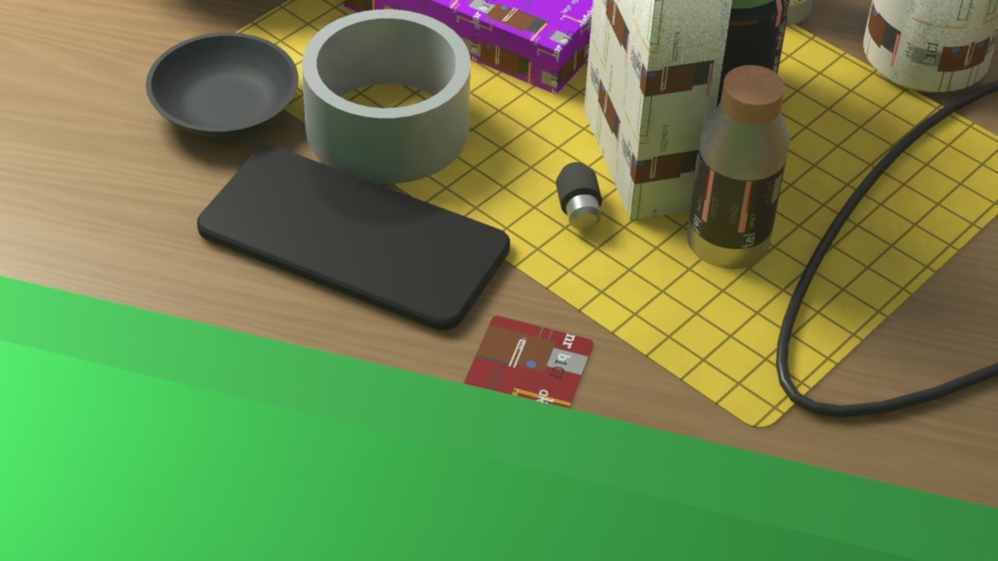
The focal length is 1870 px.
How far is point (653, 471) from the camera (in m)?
0.44
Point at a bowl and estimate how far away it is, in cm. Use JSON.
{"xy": [222, 83], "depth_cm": 106.5}
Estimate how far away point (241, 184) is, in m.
1.00
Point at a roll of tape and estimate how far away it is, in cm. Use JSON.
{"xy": [387, 61], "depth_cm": 106.3}
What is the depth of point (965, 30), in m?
1.04
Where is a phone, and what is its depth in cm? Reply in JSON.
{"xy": [355, 237], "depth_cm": 97.7}
